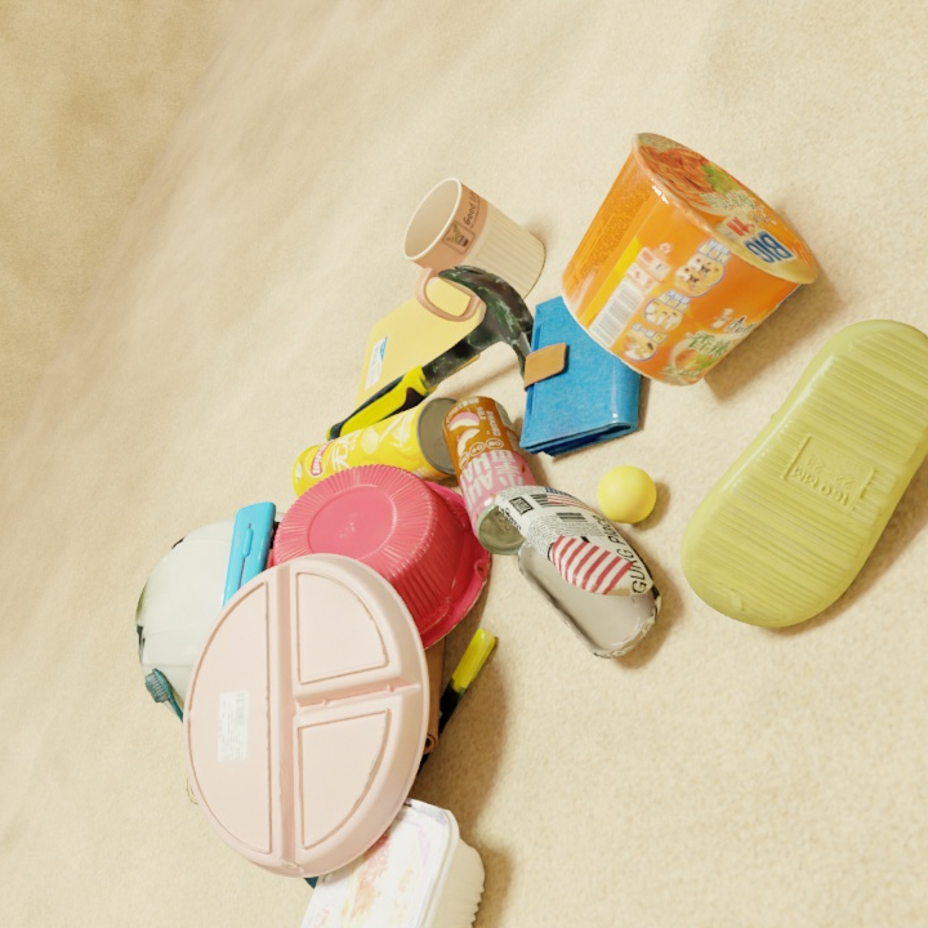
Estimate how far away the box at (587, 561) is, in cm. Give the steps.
Edge pixels: (513, 486), (645, 636)
Real size across the line of sight: about 13.5 cm
Size in pixels = sqrt((645 - 513)^2 + (636 - 486)^2) = 200 px
Focal length: about 1180 px
Depth = focal length * real size / size in pixels = 1180 * 13.5 / 200 = 79.7 cm
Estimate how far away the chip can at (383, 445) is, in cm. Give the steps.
Edge pixels: (292, 466), (449, 452)
Real size across the line of sight: about 14.5 cm
Size in pixels = sqrt((449 - 292)^2 + (466 - 452)^2) = 158 px
Depth = focal length * real size / size in pixels = 1180 * 14.5 / 158 = 108.3 cm
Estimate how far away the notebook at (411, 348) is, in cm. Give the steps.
Edge pixels: (355, 404), (482, 305)
Real size across the line of sight: about 16.4 cm
Size in pixels = sqrt((482 - 355)^2 + (404 - 305)^2) = 161 px
Depth = focal length * real size / size in pixels = 1180 * 16.4 / 161 = 120.2 cm
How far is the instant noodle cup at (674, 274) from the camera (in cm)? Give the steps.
Edge pixels: (635, 139), (817, 276)
Real size across the line of sight: about 15.3 cm
Size in pixels = sqrt((817 - 635)^2 + (276 - 139)^2) = 228 px
Depth = focal length * real size / size in pixels = 1180 * 15.3 / 228 = 79.2 cm
